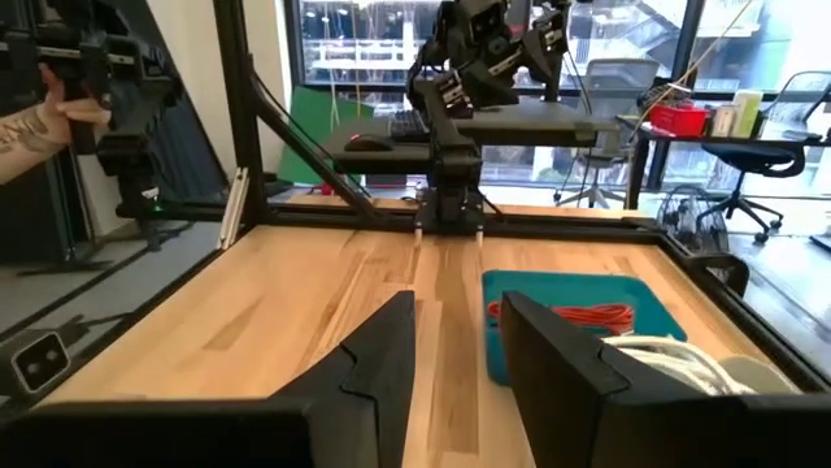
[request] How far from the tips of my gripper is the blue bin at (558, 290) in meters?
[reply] 0.406
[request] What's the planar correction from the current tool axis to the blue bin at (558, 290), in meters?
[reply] right 0.145, down 0.175
